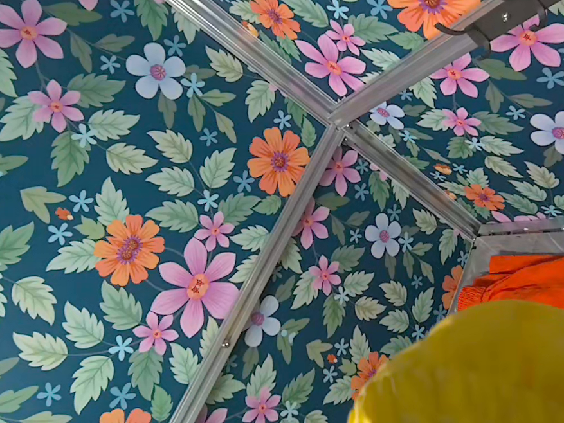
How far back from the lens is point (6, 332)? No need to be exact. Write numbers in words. Sixty-eight centimetres
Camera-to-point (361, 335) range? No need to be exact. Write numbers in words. Eighty-six centimetres
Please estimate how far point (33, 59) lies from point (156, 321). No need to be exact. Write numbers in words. Forty-one centimetres
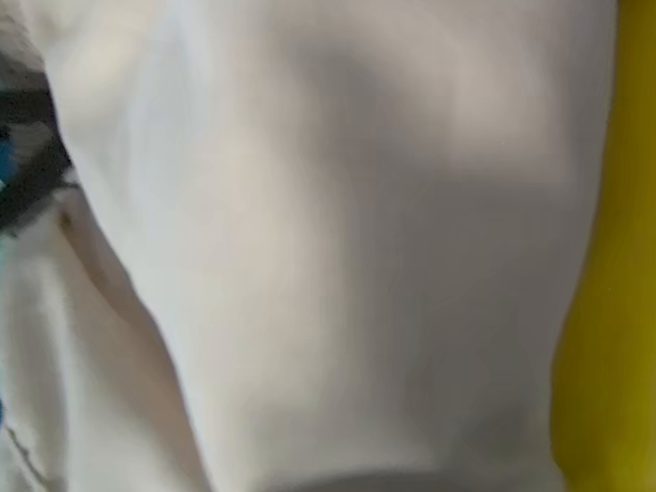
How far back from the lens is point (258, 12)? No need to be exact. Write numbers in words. Seven centimetres
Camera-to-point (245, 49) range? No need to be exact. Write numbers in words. Seven centimetres
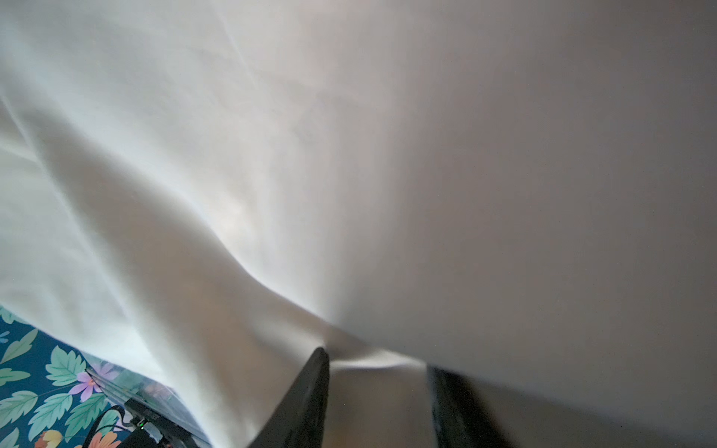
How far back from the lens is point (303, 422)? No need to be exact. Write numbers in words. Seven centimetres
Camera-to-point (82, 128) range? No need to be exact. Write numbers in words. Nine centimetres
